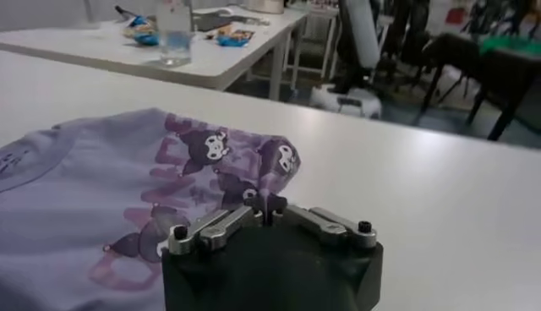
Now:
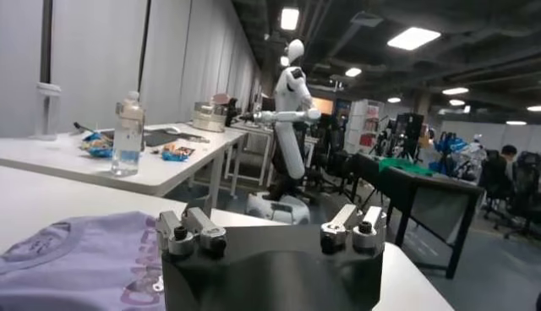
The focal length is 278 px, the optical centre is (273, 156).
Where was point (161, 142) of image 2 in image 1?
[214, 26]
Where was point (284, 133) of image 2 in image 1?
[358, 11]
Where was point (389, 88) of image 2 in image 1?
out of view
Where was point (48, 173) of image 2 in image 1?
[92, 66]
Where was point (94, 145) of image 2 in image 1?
[139, 31]
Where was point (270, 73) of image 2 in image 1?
out of view
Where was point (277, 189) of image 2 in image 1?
[343, 82]
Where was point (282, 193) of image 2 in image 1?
[350, 86]
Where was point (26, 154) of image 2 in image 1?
[67, 44]
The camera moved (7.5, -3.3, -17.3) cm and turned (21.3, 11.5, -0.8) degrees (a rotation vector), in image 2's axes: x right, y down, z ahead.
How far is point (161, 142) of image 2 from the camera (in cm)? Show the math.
Same point in image 1: (214, 26)
Lens distortion: small
Without the rotation = (214, 26) rotated by (-21.3, -11.5, 0.8) degrees = (162, 133)
Disparity in y = 133 - 142 = -9 px, too small to triangulate
Depth by eye ≈ 132.6 cm
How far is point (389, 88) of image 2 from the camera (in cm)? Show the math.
Same point in image 1: out of view, so can't triangulate
Depth by eye ≈ 616.1 cm
